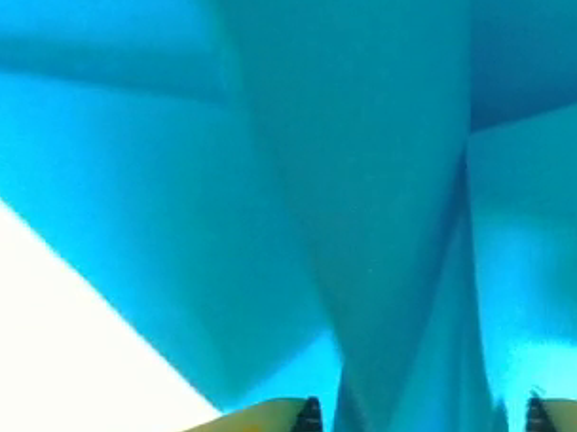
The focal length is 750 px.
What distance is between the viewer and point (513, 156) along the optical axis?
3.27 inches

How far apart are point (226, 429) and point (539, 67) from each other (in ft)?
0.173

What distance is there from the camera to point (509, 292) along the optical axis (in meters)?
0.090

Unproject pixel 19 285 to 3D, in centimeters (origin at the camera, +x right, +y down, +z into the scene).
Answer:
(-4.3, 1.1, 12.9)

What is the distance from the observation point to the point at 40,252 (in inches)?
4.92

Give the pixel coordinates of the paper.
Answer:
(410, 38)

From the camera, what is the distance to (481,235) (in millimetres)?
87

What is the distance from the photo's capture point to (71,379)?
0.136 m

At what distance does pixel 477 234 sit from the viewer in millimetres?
87

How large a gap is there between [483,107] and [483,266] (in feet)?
0.065

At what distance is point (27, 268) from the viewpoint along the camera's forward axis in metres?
0.127

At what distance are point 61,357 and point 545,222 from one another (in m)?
0.086

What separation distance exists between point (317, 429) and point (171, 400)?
0.044 m

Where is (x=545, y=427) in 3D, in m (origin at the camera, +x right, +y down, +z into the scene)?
(0.030, 0.024, 0.084)

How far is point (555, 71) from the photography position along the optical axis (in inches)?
3.12
